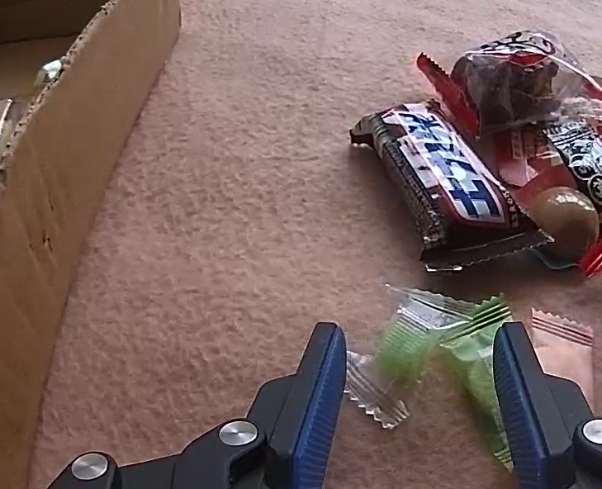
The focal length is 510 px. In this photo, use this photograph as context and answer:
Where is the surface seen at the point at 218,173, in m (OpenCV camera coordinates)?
(-0.031, -0.025, 0.184)

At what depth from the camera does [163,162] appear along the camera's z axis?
19.0 centimetres

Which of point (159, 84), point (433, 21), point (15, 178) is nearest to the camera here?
point (15, 178)

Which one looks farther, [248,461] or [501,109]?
[501,109]

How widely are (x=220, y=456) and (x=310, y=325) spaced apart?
2.70 inches

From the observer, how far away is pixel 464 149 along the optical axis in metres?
0.16

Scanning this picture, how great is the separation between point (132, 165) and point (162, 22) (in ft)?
0.23

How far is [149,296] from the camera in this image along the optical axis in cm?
15.2

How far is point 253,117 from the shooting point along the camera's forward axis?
20.3 cm

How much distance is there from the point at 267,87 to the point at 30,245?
13.1 centimetres

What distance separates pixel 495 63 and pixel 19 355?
185 mm

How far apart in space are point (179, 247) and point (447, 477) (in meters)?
0.11

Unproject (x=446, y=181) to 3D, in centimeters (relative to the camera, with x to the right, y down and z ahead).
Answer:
(4.5, -2.0, 15.3)

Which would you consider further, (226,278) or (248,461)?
(226,278)

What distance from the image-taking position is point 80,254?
161 millimetres

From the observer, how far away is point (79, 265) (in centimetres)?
16.1

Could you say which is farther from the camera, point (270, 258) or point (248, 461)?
point (270, 258)

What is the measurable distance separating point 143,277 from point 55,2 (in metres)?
0.19

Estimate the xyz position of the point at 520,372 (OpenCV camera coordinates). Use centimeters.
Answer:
(4.1, 2.5, 8.8)

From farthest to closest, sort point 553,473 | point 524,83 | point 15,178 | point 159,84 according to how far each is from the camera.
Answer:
1. point 159,84
2. point 524,83
3. point 15,178
4. point 553,473

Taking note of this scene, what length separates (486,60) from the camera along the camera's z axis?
0.17 meters

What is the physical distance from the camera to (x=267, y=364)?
137 mm

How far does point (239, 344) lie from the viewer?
0.14 metres
